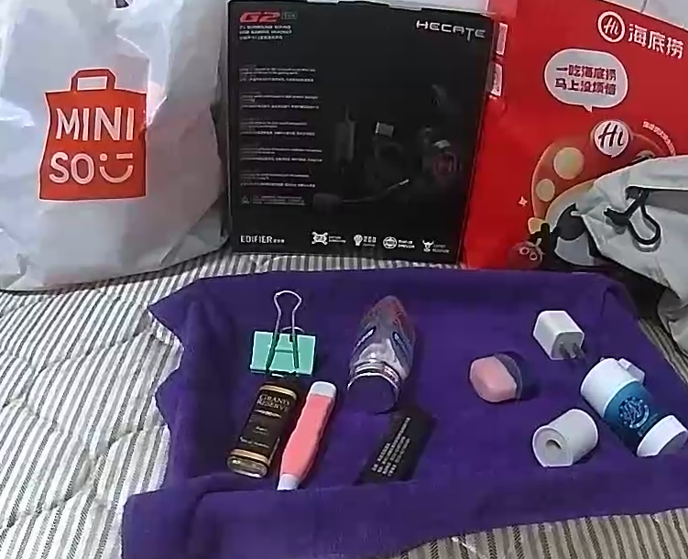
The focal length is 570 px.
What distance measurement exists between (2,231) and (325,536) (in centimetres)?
38.1

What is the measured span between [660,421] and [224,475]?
0.260 m

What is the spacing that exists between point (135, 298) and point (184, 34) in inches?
8.82

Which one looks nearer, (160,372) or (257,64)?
(160,372)

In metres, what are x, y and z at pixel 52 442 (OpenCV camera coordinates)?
(-0.187, 0.094, 0.313)

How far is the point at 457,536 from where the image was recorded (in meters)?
0.267

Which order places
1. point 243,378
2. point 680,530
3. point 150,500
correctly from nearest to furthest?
1. point 150,500
2. point 680,530
3. point 243,378

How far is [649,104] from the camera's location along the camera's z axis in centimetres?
42.9

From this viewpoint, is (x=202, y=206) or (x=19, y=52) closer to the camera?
(x=19, y=52)

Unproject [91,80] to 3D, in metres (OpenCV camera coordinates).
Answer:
(-0.181, -0.159, 0.373)

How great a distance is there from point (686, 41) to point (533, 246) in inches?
9.94

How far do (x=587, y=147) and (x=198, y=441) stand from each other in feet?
1.276

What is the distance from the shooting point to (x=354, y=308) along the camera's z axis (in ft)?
1.396

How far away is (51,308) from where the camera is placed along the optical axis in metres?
0.444

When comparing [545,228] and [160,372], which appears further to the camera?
[545,228]

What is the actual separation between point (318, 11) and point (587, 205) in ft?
0.881

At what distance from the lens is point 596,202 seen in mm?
438

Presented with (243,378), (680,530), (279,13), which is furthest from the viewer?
(279,13)

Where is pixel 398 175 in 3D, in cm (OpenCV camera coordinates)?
(4.7, -9.3, 48.9)

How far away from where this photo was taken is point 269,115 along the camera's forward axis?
18.08 inches

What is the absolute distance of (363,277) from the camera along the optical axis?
1.400 feet

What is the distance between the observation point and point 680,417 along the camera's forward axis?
0.330m

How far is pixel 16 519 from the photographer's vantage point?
0.259 metres
